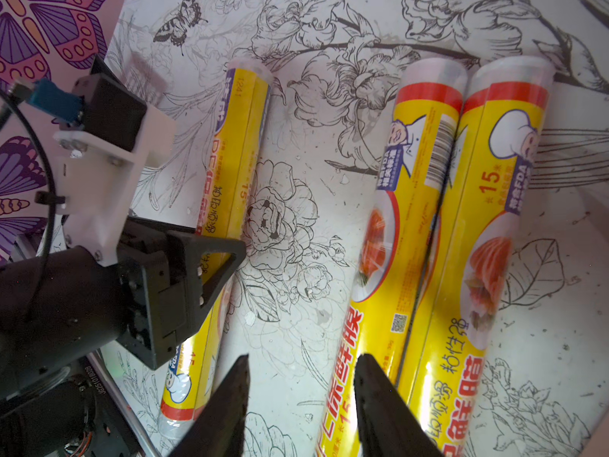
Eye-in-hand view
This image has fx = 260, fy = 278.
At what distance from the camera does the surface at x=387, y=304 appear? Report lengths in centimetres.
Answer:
15.1
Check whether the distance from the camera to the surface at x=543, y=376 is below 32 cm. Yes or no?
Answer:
yes
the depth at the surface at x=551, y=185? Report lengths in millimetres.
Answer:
153
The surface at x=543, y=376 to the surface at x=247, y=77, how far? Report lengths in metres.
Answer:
0.274
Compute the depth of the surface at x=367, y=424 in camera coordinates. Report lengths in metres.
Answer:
0.086
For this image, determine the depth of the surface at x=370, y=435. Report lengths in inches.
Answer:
3.3
